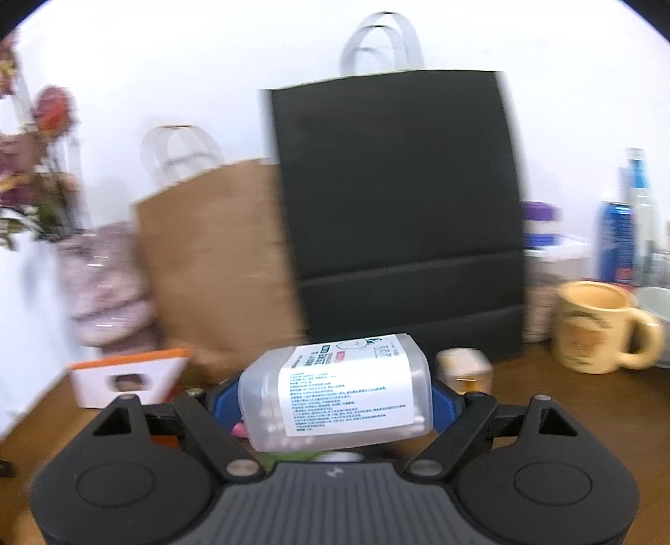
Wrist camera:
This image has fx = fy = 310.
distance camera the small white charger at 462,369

Around 26.8 cm.

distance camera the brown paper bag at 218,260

Around 35.5 cm.

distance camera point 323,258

Around 30.5 cm.

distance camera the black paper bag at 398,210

Around 28.9 cm.

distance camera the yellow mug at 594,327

Around 23.9 cm.

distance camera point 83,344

Around 33.3 cm.

